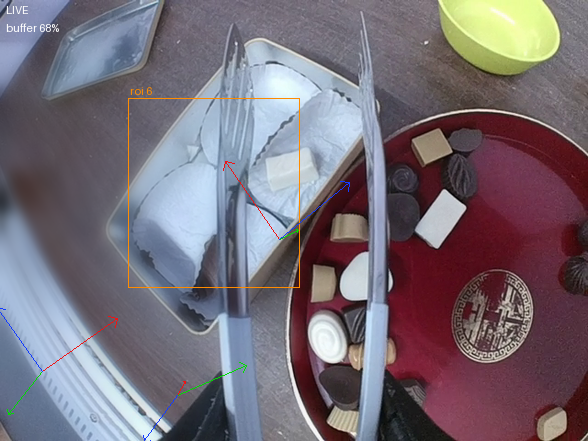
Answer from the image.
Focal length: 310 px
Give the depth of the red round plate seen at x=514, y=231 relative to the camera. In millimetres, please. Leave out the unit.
196

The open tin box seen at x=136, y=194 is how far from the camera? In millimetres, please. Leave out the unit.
215

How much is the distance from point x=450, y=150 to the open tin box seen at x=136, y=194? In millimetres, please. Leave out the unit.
233

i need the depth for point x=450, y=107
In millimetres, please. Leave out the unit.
223

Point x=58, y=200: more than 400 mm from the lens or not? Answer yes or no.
No

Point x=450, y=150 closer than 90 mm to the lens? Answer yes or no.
No

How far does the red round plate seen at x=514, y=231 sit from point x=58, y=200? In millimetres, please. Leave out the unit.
443

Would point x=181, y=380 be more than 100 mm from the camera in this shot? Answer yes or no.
Yes

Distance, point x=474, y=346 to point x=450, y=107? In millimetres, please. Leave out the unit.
187

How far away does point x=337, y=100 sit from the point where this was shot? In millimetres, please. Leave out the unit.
217

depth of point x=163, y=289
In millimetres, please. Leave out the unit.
205

